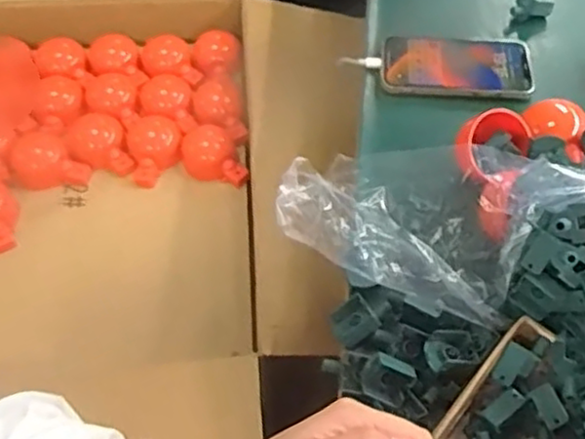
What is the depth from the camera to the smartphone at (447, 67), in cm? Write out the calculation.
Edges: (380, 66), (532, 70)
Actual size across the view ≈ 15.0 cm
Apparent size = √((532 − 380)² + (70 − 66)²) = 152 px
Focal length ≈ 680 px
Distance = focal length × actual size ÷ apparent size = 680 × 15.0 ÷ 152 = 67.1 cm
